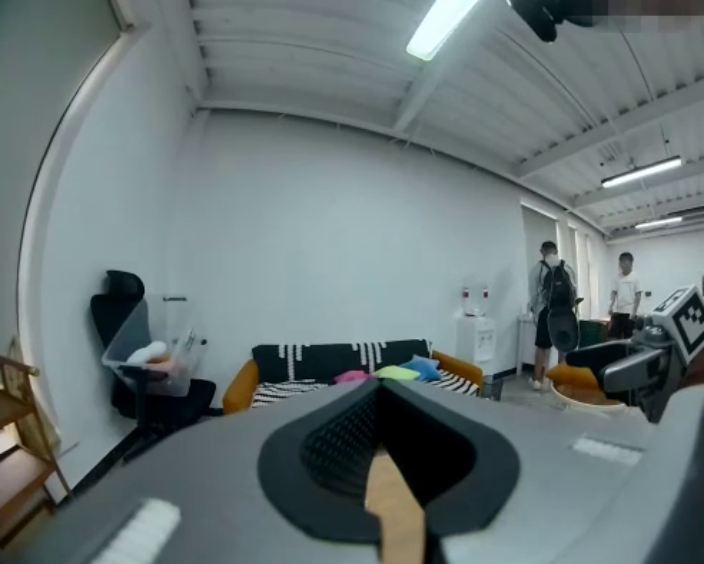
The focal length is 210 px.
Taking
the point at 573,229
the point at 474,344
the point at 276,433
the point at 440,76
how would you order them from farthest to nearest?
the point at 573,229 → the point at 474,344 → the point at 440,76 → the point at 276,433

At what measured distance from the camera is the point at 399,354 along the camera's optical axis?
1.841m

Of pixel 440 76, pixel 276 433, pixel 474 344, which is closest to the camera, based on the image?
pixel 276 433

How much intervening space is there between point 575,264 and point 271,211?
5.357 meters

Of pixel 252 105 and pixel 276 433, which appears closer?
pixel 276 433

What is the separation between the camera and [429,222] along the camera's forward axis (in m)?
2.075

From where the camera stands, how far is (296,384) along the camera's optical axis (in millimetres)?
1527

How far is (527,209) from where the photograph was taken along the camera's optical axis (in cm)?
256.4

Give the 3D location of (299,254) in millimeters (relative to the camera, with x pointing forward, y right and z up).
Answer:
(1764, -432, 228)

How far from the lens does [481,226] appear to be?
2248 mm

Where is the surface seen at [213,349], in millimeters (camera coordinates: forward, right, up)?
(1554, -1094, -538)

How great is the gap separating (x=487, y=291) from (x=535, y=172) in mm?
1795

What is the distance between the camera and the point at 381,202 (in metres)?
1.955

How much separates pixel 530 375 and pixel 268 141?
407.0 centimetres

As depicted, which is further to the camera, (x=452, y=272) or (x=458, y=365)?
(x=452, y=272)

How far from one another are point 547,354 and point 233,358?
319.1cm

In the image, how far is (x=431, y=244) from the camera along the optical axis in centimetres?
206.7

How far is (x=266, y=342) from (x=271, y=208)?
1.093m

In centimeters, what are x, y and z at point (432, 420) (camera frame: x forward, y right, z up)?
(7.1, 3.0, -5.3)

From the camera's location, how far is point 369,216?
192.2cm

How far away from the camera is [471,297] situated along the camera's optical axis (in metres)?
1.978

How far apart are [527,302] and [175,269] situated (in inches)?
155.11

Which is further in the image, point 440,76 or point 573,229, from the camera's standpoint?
point 573,229
